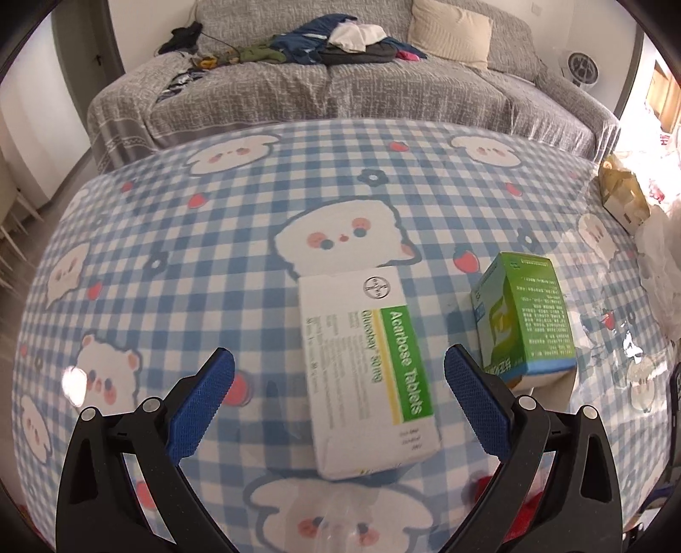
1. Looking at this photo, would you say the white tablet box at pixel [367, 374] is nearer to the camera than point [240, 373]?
Yes.
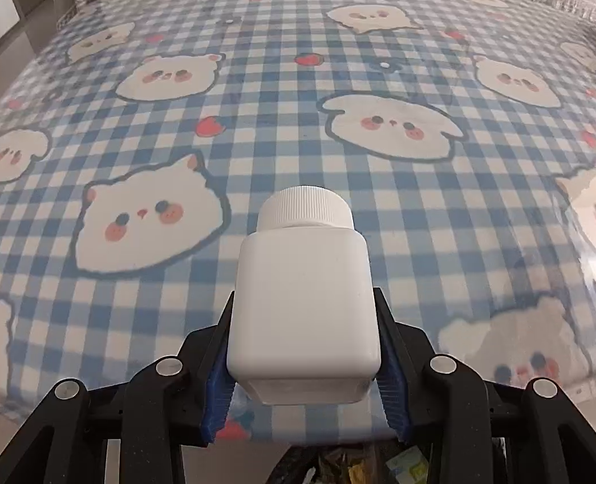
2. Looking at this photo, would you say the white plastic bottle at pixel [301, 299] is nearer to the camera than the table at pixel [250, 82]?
Yes.
